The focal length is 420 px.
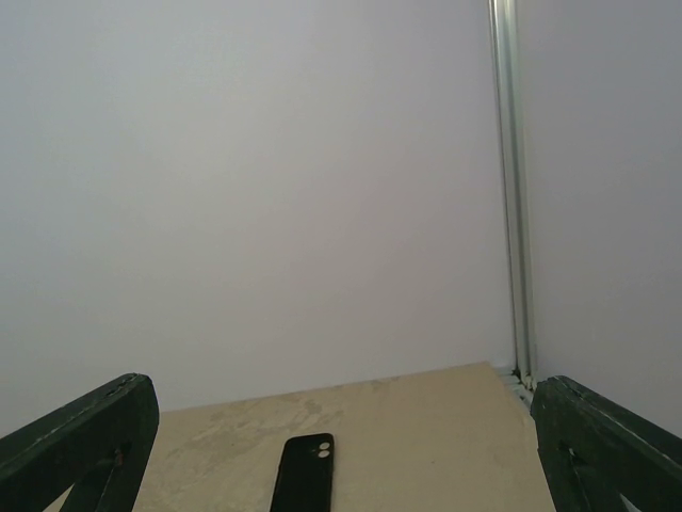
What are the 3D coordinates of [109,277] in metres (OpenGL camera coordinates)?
(-0.406, -0.042, -0.724)

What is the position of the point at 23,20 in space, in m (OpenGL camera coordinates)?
(-0.478, 0.351, -0.623)

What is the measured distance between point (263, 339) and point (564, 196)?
1.765 ft

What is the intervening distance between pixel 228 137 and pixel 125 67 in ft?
0.612

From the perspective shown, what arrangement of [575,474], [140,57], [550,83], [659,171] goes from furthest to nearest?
[140,57] → [550,83] → [659,171] → [575,474]

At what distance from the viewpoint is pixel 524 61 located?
59.8 cm

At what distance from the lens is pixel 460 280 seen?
739 millimetres

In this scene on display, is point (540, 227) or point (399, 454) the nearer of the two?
point (399, 454)

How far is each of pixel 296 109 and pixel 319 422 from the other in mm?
508

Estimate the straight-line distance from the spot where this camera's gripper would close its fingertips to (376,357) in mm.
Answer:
699

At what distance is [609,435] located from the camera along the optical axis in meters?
0.067

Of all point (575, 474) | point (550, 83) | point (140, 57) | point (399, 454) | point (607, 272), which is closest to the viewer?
point (575, 474)

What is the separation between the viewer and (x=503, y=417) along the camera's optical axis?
62.1 centimetres

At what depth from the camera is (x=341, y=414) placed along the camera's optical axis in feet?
2.281

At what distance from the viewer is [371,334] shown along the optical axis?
2.498 feet

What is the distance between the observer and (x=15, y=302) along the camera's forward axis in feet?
2.405

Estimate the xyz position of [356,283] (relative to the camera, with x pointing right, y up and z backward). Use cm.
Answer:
(2.7, -5.2, -73.6)

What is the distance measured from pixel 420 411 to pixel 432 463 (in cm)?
11.8

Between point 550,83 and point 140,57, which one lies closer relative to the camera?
point 550,83

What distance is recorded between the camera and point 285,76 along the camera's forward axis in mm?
649

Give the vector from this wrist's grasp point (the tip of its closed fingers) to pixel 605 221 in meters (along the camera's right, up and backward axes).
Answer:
(0.305, 0.071, -0.382)

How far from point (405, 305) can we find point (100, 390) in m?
0.690

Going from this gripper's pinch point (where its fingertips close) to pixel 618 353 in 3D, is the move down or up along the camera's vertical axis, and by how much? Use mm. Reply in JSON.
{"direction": "down", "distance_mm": 85}

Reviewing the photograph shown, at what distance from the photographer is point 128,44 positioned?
63.3 centimetres

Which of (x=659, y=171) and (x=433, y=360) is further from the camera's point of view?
(x=433, y=360)

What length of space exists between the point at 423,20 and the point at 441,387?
59.7cm

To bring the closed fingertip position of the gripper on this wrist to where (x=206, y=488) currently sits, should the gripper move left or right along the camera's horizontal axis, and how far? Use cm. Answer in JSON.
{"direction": "left", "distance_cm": 19.1}
